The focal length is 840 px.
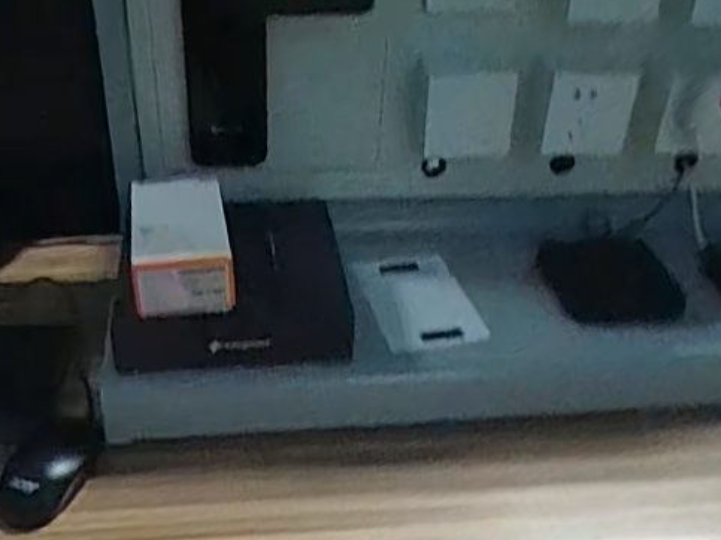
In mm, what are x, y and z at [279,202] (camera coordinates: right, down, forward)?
(-83, -70, 861)

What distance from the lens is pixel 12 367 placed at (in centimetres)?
83.9

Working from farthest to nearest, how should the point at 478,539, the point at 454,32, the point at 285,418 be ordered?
the point at 454,32, the point at 285,418, the point at 478,539

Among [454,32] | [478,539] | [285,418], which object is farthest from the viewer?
[454,32]

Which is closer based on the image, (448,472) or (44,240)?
(448,472)

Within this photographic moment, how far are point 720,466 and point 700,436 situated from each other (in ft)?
0.107

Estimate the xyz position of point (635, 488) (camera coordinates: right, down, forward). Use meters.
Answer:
(0.232, 0.185, 0.716)

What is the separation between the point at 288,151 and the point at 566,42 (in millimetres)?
285

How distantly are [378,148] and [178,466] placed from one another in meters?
0.374

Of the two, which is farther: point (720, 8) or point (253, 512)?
point (720, 8)

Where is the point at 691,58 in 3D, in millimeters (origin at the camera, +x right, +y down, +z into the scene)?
(314, -200, 801)

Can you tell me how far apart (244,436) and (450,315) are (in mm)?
215

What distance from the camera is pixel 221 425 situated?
72.4 cm

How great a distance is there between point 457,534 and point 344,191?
37.7cm

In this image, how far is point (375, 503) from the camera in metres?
0.685

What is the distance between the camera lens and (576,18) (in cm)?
77.7

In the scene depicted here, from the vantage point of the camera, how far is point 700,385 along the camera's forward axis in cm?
78.8

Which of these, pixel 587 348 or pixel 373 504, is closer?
pixel 373 504

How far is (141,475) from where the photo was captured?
690mm

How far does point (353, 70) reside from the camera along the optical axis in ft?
2.678

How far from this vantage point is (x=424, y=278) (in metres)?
0.815

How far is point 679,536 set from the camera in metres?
0.682

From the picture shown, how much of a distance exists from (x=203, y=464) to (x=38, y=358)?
242 millimetres
